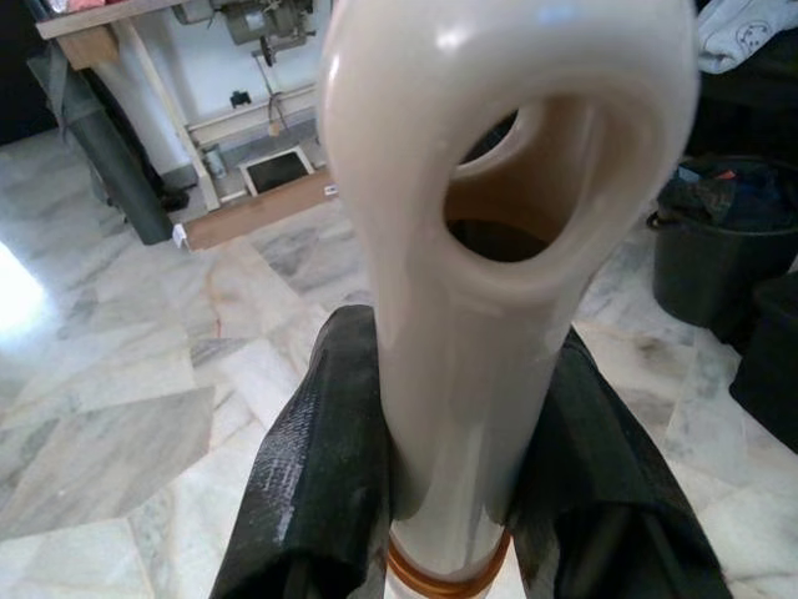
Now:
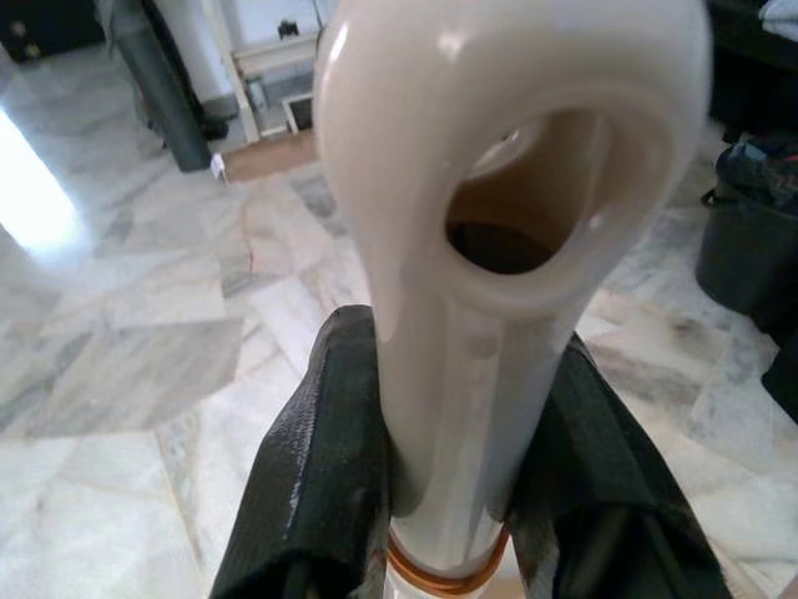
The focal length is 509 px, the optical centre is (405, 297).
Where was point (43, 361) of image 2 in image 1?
[6, 455]
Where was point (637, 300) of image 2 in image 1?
[602, 325]
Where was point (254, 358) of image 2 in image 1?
[228, 427]
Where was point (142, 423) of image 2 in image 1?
[114, 510]
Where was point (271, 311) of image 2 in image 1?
[242, 376]
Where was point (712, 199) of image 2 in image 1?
[656, 221]
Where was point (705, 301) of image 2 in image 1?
[665, 319]
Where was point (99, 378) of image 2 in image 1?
[66, 467]
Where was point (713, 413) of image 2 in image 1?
[688, 430]
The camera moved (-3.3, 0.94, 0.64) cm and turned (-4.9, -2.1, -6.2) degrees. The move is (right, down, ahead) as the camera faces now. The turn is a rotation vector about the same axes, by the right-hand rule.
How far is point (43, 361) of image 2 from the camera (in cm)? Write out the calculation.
Match in image 1: (6, 455)
Lens distortion: small
With the camera's turn undone = (6, 455) rotated by (4.9, 2.1, 6.2) degrees = (31, 364)
Parallax in x = 31 − 43 = -12 px
Pixels from centre = 31 − 405 = -374 px
Depth = (focal length × move right − pixels from centre × move ahead) ÷ parallax = (509 × (-3.3) − (-374) × 0.64) ÷ (-12) = (-1679.7 − (-239.36)) ÷ (-12) = -1440.34 ÷ (-12) = 120.0 cm
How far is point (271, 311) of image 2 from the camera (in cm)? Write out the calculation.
Match in image 1: (242, 376)
Lens distortion: small
With the camera's turn undone = (242, 376) rotated by (4.9, 2.1, 6.2) degrees = (258, 315)
Parallax in x = 258 − 271 = -13 px
Pixels from centre = 258 − 405 = -147 px
Depth = (focal length × move right − pixels from centre × move ahead) ÷ parallax = (509 × (-3.3) − (-147) × 0.64) ÷ (-13) = (-1679.7 − (-94.08)) ÷ (-13) = -1585.62 ÷ (-13) = 122.0 cm
